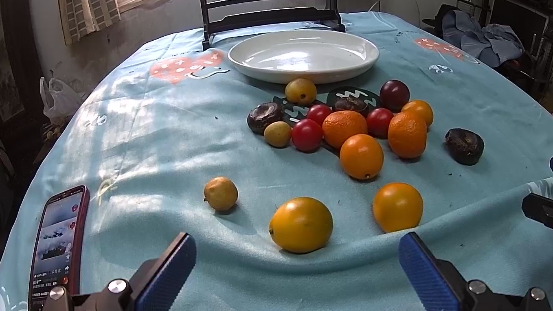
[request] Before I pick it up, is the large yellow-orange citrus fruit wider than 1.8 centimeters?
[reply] yes
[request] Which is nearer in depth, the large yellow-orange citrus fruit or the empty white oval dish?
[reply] The large yellow-orange citrus fruit is in front.
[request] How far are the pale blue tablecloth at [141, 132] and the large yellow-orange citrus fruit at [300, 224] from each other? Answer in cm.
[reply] That's roughly 25.5 centimeters.
